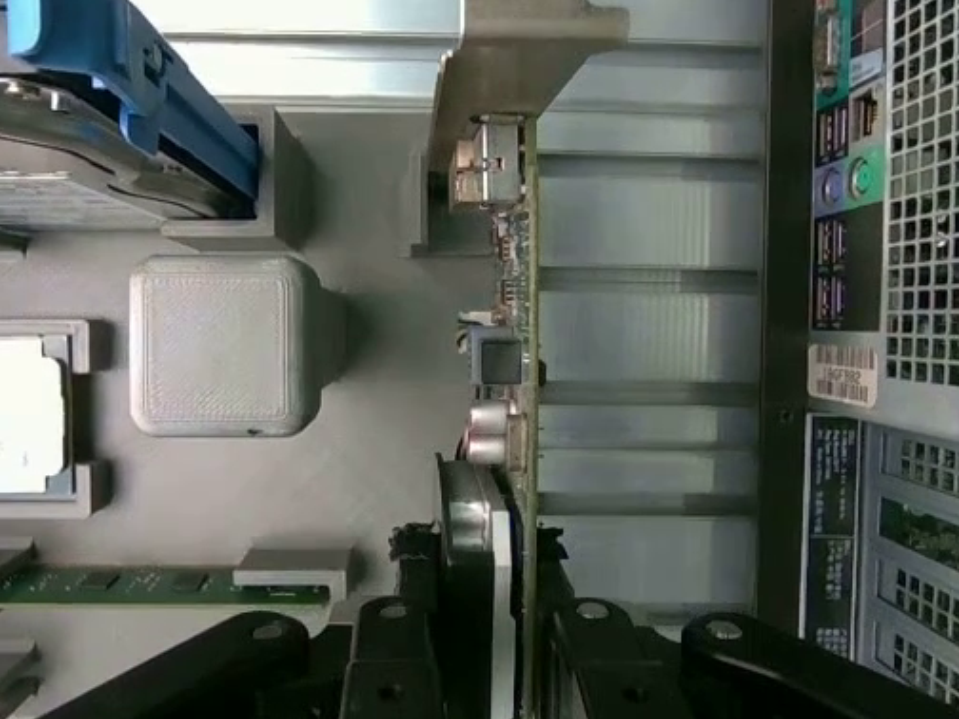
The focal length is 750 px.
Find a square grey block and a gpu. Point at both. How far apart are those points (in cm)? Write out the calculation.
Square grey block: at (217, 347), depth ≈ 11.6 cm
Gpu: at (486, 506), depth ≈ 13.3 cm
Gap in the image plane ≈ 5.1 cm
Depth gap = 13.3 - 11.6 = 1.7 cm
Distance = √(gap in the image plane² + depth gap²) = √(5.1² + 1.7²) = 5.4 cm
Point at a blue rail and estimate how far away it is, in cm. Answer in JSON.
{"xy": [101, 35], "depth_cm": 10.7}
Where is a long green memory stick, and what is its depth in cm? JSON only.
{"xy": [117, 586], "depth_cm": 23.8}
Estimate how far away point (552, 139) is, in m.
0.26
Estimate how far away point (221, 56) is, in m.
0.26
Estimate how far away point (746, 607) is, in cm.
26.3
